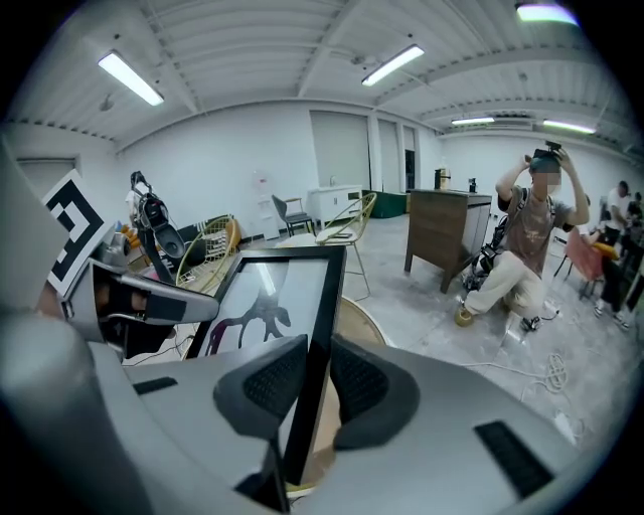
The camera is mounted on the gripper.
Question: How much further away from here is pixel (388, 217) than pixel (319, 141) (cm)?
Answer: Around 57 centimetres, I think.

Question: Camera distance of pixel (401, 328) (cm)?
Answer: Around 83 centimetres.

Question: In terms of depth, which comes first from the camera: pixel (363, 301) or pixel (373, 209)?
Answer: Pixel (363, 301) is closer to the camera.

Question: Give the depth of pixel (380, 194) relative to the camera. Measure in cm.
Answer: Roughly 299 centimetres.

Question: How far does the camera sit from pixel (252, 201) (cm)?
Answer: Roughly 269 centimetres from the viewpoint.

